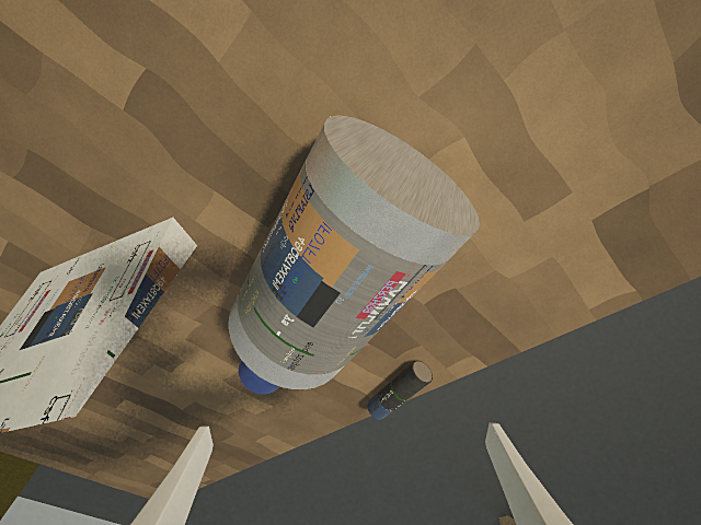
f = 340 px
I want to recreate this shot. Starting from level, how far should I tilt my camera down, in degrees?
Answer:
52
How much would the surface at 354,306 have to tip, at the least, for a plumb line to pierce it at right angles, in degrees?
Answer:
8
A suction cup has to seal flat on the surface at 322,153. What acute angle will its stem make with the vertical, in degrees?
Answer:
66
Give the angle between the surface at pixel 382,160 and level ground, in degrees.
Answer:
90
